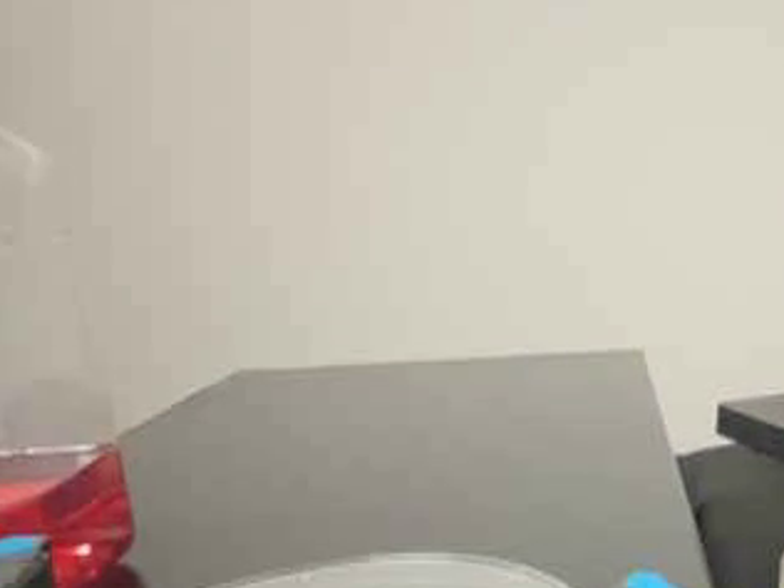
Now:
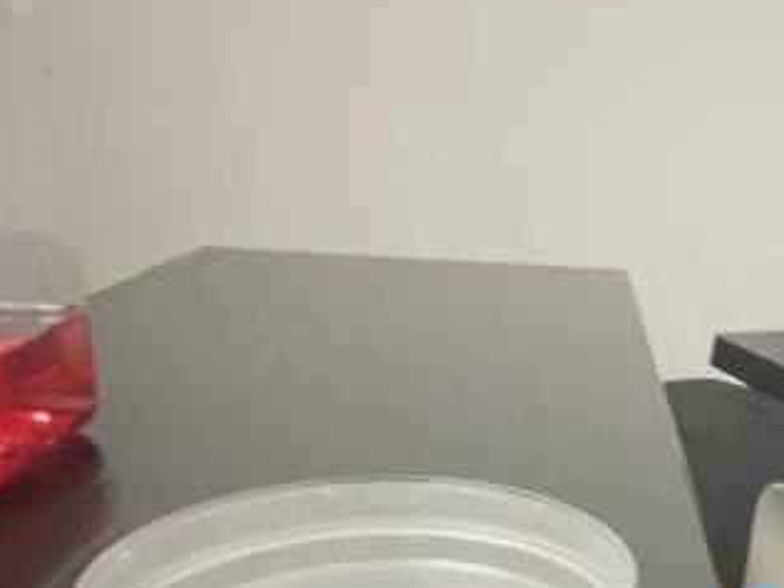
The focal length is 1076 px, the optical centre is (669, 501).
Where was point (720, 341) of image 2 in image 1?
[722, 409]
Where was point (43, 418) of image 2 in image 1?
[84, 551]
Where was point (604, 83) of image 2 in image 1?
[607, 172]
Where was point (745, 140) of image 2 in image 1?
[749, 210]
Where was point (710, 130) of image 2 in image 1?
[714, 205]
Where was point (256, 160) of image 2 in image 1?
[285, 282]
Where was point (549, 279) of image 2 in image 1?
[565, 365]
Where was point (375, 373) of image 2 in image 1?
[398, 475]
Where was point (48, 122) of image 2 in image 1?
[70, 278]
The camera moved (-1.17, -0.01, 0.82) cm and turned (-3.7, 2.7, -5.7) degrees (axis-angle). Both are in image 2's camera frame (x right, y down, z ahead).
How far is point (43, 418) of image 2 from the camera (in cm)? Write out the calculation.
Match in image 1: (84, 551)
Lens distortion: too large to triangulate
Depth by eye ~ 28.2 cm
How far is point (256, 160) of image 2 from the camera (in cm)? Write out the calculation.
Match in image 1: (285, 282)
Lens distortion: small
Corrected for the turn = (285, 282) rotated by (3.7, -2.7, 5.7) degrees = (248, 163)
Parallax in x = 248 - 256 = -8 px, too small to triangulate
Depth by eye ~ 104.3 cm
